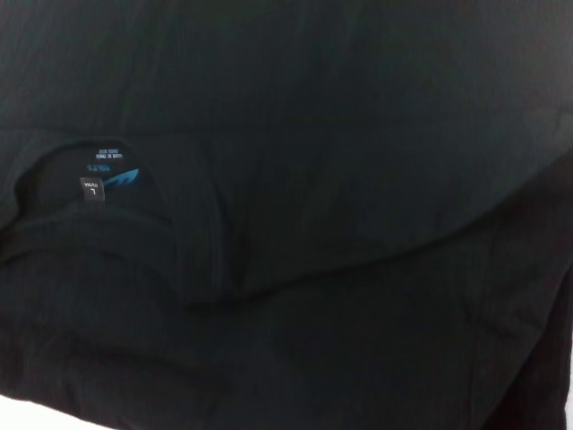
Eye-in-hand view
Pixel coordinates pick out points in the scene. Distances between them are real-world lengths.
The distance separating the point at (354, 157) and the point at (103, 172) is roughly 169 millimeters.
The point at (504, 124) lies at roughly 248 millimeters from the camera.
Between the point at (455, 244) and the point at (210, 309), the object deeper in the scene is the point at (210, 309).
From the viewpoint, the point at (103, 172) is farther than the point at (354, 157) by approximately 73 millimeters.
